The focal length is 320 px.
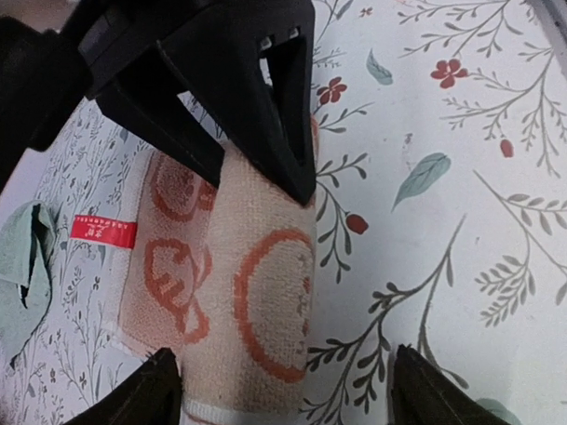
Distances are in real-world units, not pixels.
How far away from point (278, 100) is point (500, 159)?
0.299 ft

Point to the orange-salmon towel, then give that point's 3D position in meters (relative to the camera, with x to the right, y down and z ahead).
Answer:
[260,294], at (-0.007, 0.025, 0.095)

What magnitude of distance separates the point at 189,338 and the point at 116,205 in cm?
19.1

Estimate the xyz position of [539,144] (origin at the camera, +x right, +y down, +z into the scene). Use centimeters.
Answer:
(10.1, -2.6, 9.5)

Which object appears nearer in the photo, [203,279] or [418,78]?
[203,279]

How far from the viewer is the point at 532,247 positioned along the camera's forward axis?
87 mm

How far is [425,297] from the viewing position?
0.10 metres

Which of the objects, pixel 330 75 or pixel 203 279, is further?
pixel 330 75

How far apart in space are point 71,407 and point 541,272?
330 millimetres

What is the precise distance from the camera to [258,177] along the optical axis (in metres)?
0.11

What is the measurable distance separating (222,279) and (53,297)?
297 mm

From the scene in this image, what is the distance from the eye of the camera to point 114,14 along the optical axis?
71 mm

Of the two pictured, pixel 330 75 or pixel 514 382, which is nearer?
pixel 514 382

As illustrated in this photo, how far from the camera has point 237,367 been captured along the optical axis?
0.09m

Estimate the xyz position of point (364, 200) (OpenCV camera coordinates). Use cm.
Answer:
(3.4, -0.5, 13.0)

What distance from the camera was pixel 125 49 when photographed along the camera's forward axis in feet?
0.25

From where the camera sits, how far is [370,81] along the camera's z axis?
15.0 centimetres

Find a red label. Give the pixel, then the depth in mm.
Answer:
(103,231), 174 mm

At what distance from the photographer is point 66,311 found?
24.5 centimetres
